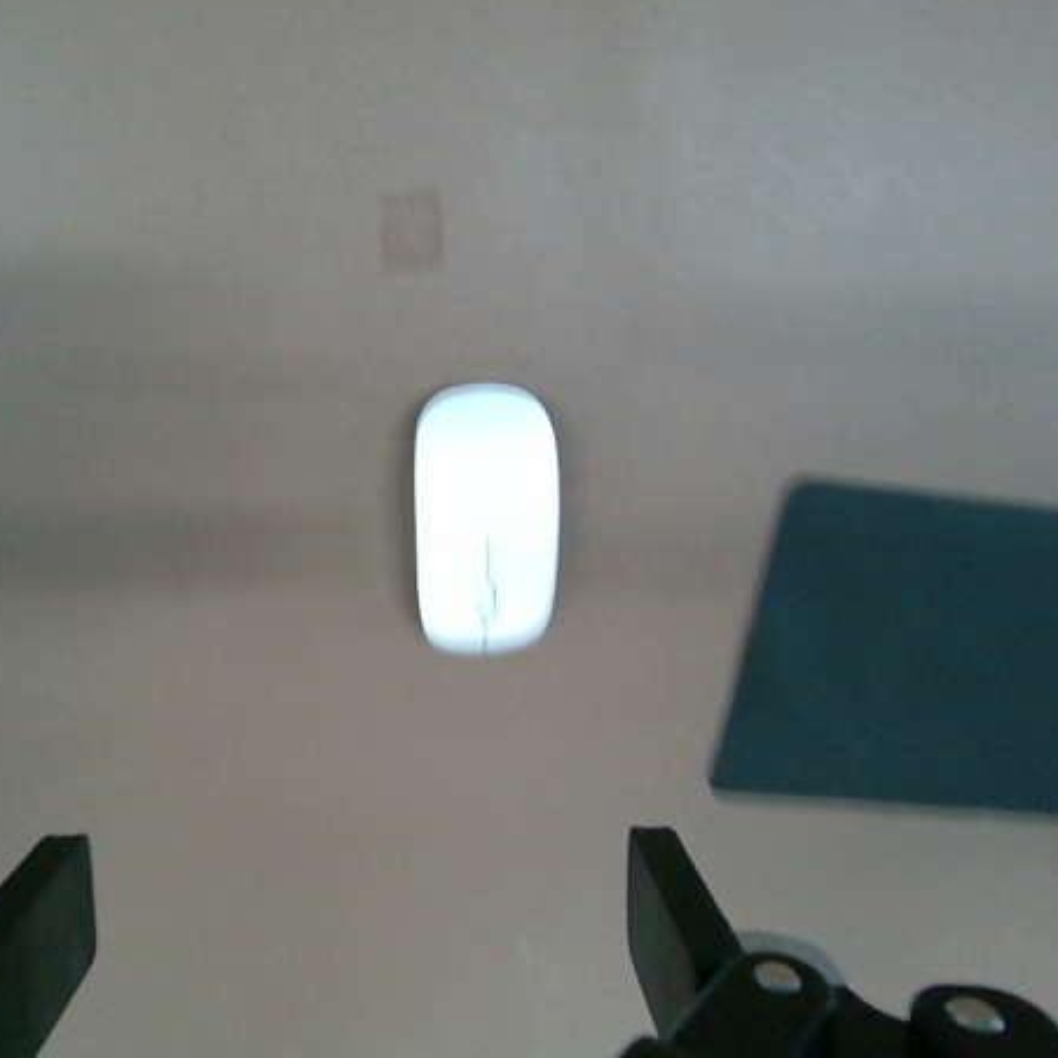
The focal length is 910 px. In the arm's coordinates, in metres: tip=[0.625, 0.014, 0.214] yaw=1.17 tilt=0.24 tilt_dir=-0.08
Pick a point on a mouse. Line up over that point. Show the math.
Mouse: pixel (485, 436)
Going straight down, the gripper lands at: (353, 488)
Error right in the image ≈ 0.053 m
Error up in the image ≈ 0.024 m
Image right, in the arm's axes = (cos(yaw), sin(yaw)) = (cos(1.17), sin(1.17)) = (0.390, 0.921)
Image up, in the arm's axes = (-sin(yaw), cos(yaw)) = (-0.921, 0.390)
Move = error right × image right + error up × image up = 0.053 × (0.390, 0.921) + 0.024 × (-0.921, 0.390) = (-0.001, 0.058) m
New position = tip + move = (0.625, 0.014) + (-0.001, 0.058) = (0.624, 0.072) m
Distance to move = √((-0.001)² + 0.058²) = 0.058 m
Lined up before moving (within 0.02 m)? 0.058 ≥ 0.02, so no
